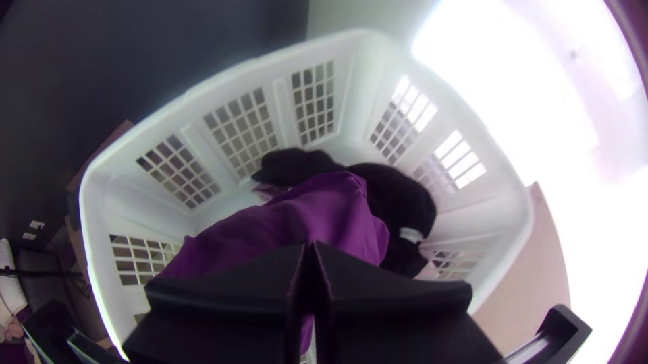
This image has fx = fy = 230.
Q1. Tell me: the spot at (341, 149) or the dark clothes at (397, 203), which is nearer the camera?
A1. the dark clothes at (397, 203)

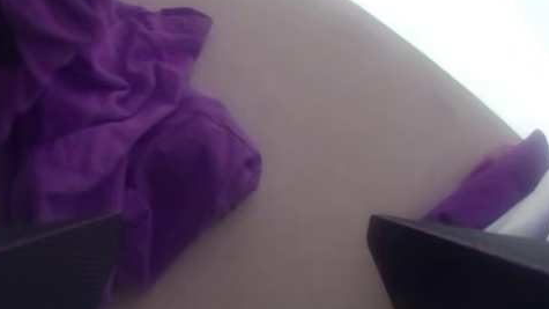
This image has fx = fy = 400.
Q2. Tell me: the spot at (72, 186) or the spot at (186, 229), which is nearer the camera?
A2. the spot at (72, 186)

